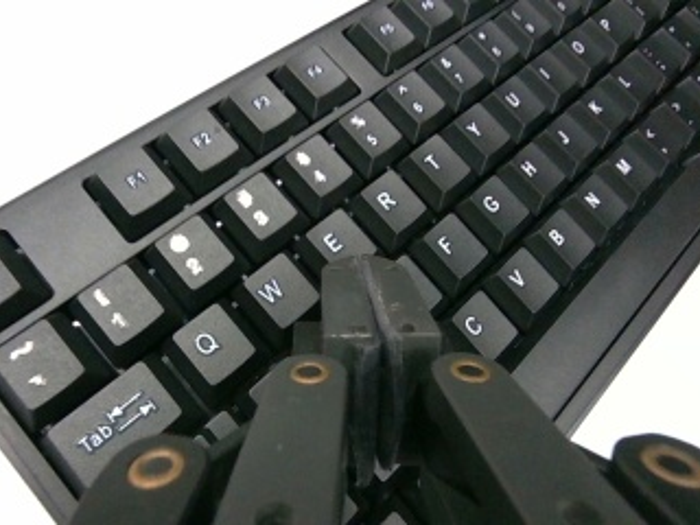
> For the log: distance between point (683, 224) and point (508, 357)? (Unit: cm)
Roughly 7.6 centimetres.
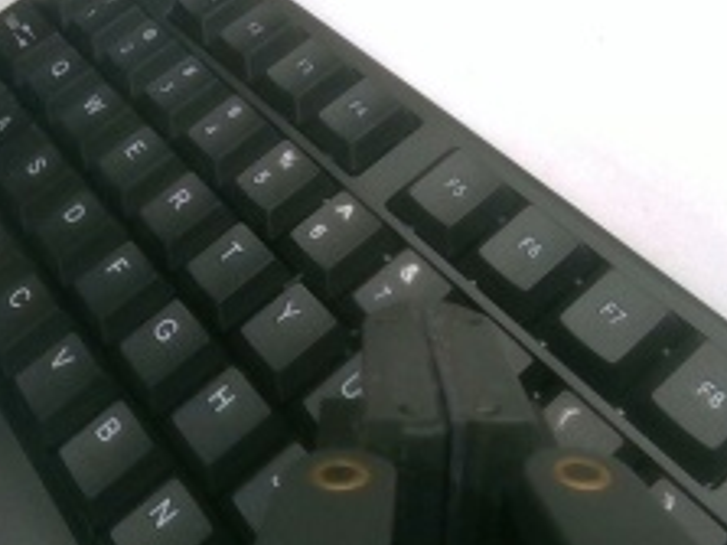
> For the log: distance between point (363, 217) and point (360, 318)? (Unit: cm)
Roughly 2.1 centimetres.
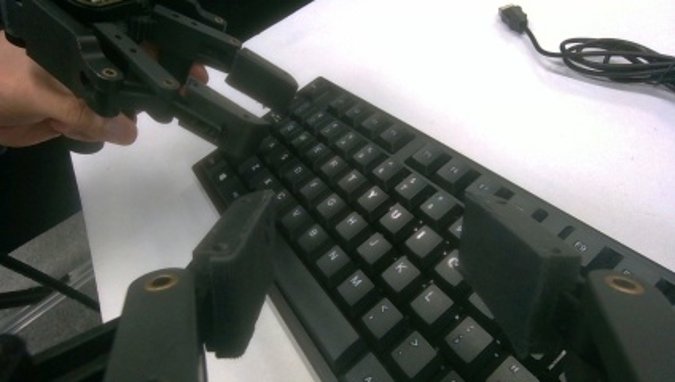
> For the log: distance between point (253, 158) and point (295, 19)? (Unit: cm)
Roughly 26.7 centimetres.
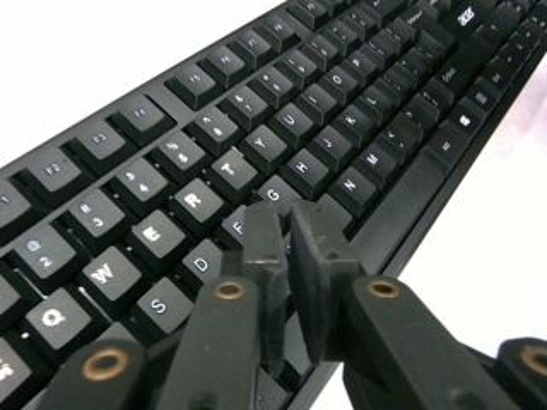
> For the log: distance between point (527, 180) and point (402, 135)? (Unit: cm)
Roughly 9.2 centimetres.
